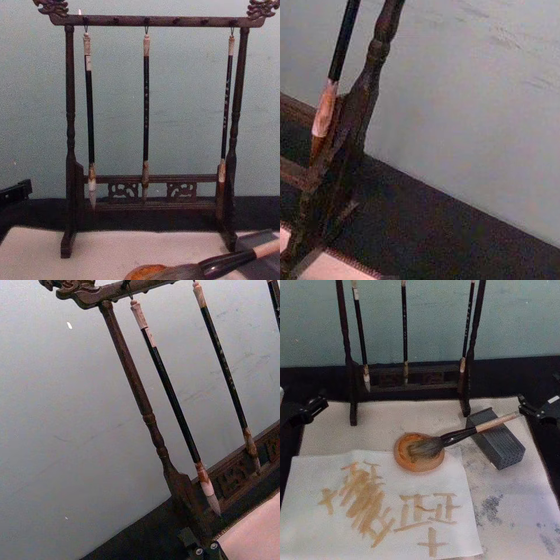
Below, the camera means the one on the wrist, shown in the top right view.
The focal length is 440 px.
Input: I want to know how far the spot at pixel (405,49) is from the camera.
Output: Roughly 43.5 cm.
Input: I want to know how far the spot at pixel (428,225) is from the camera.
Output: Roughly 40.6 cm.
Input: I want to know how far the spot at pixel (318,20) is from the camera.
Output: Roughly 45.9 cm.
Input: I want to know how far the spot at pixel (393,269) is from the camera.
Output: Roughly 34.4 cm.
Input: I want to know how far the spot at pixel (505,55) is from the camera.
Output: Roughly 40.0 cm.
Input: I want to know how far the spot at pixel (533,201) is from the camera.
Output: Roughly 43.4 cm.
